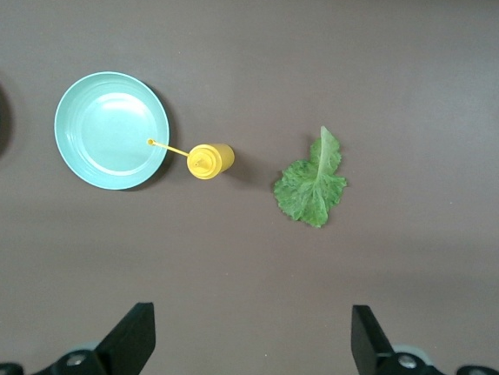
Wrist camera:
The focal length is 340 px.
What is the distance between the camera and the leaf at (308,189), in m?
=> About 0.591 m
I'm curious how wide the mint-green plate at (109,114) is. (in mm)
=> About 198 mm
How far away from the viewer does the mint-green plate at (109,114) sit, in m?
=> About 0.586 m
